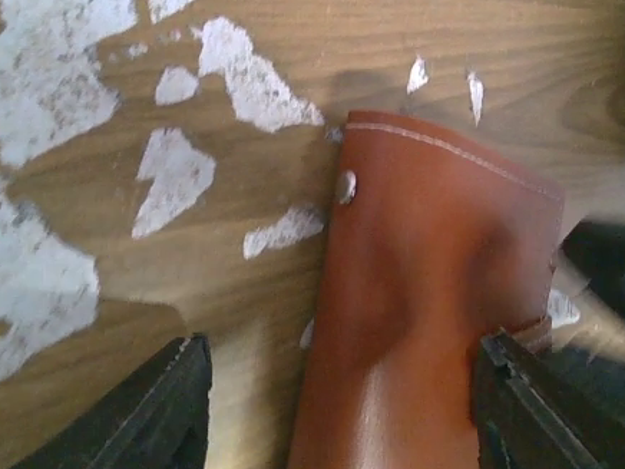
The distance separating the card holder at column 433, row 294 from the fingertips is 2.7 centimeters.
